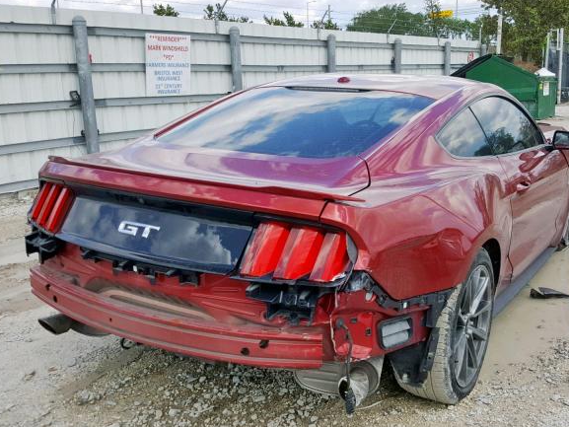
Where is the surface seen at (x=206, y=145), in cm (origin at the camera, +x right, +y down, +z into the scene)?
(-39, -34, 309)

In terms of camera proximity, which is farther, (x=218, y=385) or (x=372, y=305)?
(x=218, y=385)

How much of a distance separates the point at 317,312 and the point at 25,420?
4.96 ft

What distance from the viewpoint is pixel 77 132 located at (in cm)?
879

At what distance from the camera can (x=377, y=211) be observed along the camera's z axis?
2294mm

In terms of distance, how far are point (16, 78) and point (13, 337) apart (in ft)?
17.2

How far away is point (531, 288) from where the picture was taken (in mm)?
4447

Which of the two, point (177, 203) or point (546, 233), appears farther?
point (546, 233)

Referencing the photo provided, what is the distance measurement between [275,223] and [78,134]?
7.24 m

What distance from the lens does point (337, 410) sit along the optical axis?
2835 millimetres

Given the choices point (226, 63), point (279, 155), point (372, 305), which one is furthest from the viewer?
point (226, 63)

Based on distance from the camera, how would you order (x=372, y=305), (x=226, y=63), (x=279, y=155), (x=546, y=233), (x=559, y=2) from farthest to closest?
(x=559, y=2) → (x=226, y=63) → (x=546, y=233) → (x=279, y=155) → (x=372, y=305)

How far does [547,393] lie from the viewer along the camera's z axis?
298cm

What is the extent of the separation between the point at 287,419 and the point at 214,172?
115cm

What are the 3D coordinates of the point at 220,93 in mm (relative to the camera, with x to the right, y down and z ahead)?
(-1132, -2125, 10978)

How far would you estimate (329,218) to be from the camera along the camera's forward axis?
7.09 ft

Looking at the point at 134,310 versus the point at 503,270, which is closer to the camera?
the point at 134,310

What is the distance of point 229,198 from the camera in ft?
7.58

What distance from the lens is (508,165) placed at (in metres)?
3.45

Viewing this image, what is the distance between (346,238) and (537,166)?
2162 mm

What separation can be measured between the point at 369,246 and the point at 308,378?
2.02 ft

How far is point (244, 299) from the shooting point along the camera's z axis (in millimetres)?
2331

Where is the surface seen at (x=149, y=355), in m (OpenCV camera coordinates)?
(-0.73, 0.77, 3.38)
